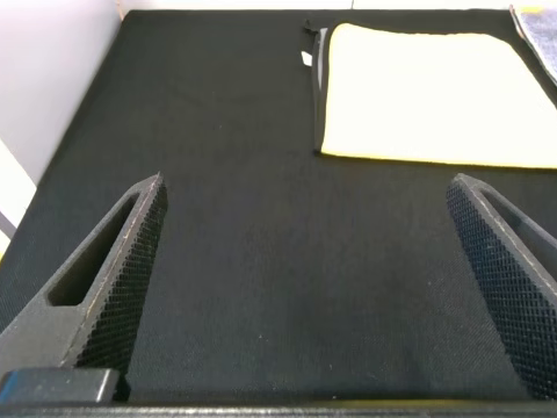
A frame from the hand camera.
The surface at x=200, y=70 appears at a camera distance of 54.1 cm.
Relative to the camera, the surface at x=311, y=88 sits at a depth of 51.7 cm.
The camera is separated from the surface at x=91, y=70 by 52.1 cm.
